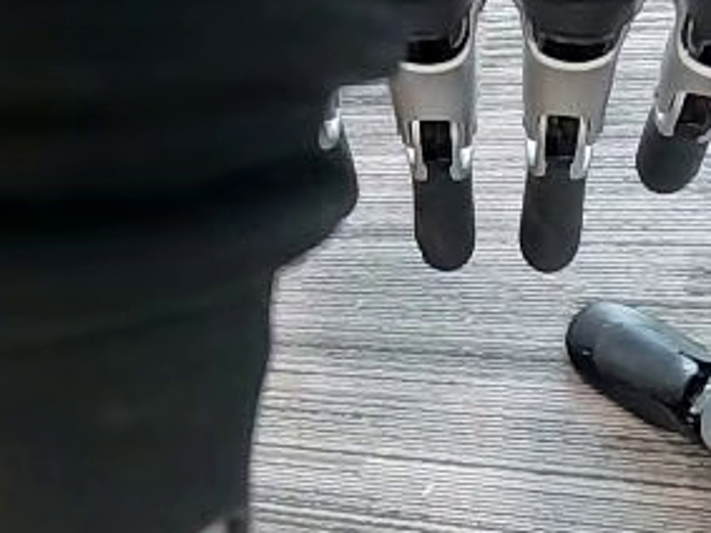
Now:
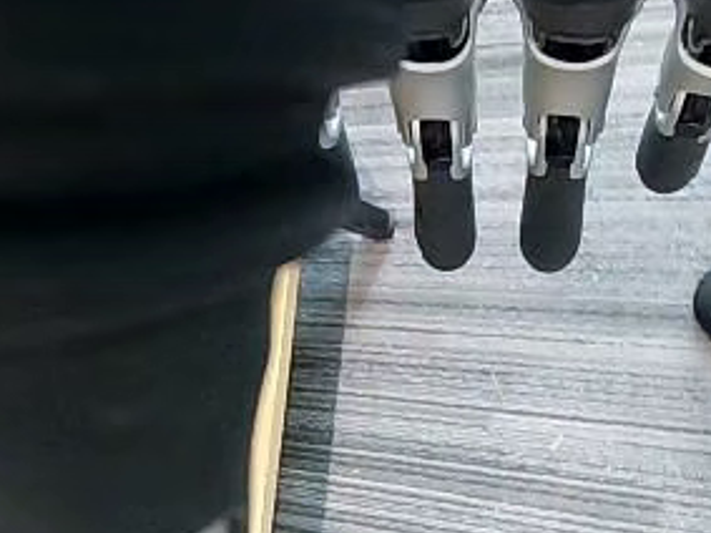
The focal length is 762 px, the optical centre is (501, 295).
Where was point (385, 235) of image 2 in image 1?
hidden
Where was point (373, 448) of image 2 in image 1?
hidden
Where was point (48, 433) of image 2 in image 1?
on the gripper
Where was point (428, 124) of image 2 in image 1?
on the gripper
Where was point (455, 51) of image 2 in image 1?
on the gripper
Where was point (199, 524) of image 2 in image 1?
on the gripper
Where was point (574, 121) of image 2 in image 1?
on the gripper
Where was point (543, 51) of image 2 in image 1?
on the gripper
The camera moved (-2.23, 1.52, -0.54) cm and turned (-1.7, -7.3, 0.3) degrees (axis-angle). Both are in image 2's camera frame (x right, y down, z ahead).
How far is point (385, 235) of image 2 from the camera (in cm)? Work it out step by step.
Match in image 1: hidden, so can't triangulate
Depth by eye ≈ 69.0 cm
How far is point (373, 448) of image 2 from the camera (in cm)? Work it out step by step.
Match in image 1: hidden, so can't triangulate
Depth by eye ≈ 67.8 cm
